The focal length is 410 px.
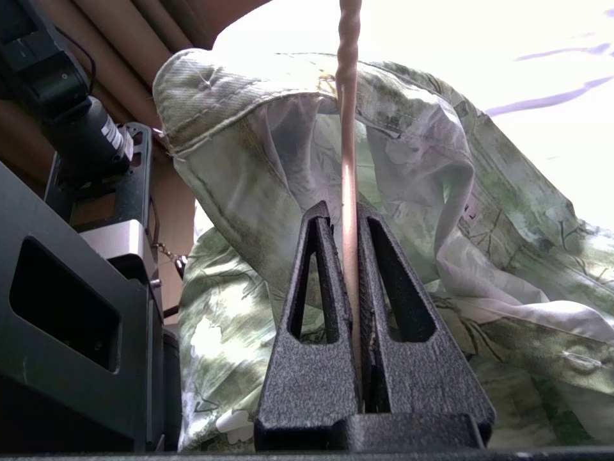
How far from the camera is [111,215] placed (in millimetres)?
557

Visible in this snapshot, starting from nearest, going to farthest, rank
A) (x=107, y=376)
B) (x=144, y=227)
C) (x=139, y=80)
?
(x=107, y=376)
(x=144, y=227)
(x=139, y=80)

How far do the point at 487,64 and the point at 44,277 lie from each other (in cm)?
47.3

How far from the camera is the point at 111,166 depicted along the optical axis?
1.982 ft

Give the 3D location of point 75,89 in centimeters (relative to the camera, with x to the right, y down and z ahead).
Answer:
(-30.2, -18.4, 53.2)

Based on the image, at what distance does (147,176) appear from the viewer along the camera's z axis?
60.4 cm

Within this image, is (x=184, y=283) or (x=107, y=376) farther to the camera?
(x=184, y=283)

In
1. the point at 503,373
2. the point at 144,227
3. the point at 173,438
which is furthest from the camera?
the point at 144,227

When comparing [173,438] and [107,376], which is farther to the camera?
[173,438]

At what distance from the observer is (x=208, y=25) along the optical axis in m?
1.418

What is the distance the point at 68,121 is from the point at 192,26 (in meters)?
1.030

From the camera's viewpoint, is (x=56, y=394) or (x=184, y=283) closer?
(x=56, y=394)

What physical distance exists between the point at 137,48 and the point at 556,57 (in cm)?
130.6

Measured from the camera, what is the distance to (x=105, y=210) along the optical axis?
57.1cm

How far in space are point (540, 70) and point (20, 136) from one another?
58.36 inches

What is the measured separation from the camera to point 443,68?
460 millimetres

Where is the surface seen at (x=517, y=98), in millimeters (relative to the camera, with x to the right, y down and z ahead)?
(204, -128, 392)

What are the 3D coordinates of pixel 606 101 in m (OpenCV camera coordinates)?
(0.263, -0.113, 0.352)

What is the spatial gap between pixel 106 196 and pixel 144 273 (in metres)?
0.162

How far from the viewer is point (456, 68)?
451mm

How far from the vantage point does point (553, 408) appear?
24.7cm

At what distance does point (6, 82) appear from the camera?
49.5cm

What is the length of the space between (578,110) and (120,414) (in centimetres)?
48.7
